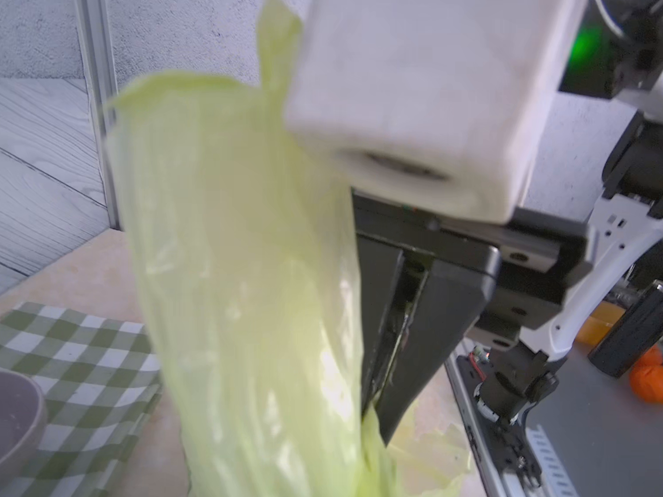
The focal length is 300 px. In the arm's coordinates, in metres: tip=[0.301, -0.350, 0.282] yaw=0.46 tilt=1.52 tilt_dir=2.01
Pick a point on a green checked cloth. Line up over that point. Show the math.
Green checked cloth: pixel (79, 354)
Spot straight below the gripper: below the picture
Offset right in the picture ≈ -0.272 m
Offset up in the picture ≈ 0.210 m
Picture right, in the arm's axes = (cos(yaw), sin(yaw)) = (cos(0.46), sin(0.46)) = (0.896, 0.444)
Picture up, in the arm's axes = (-sin(yaw), cos(yaw)) = (-0.444, 0.896)
Move = offset right * picture right + offset up * picture up = -0.272 * (0.896, 0.444) + 0.210 * (-0.444, 0.896) = (-0.337, 0.067) m
Goal = tip + move = (0.301, -0.350) + (-0.337, 0.067) = (-0.036, -0.283) m
Length of the move = sqrt((-0.337)^2 + 0.067^2) = 0.344 m
Lined up already (within 0.02 m)? 0.344 >= 0.02, so no
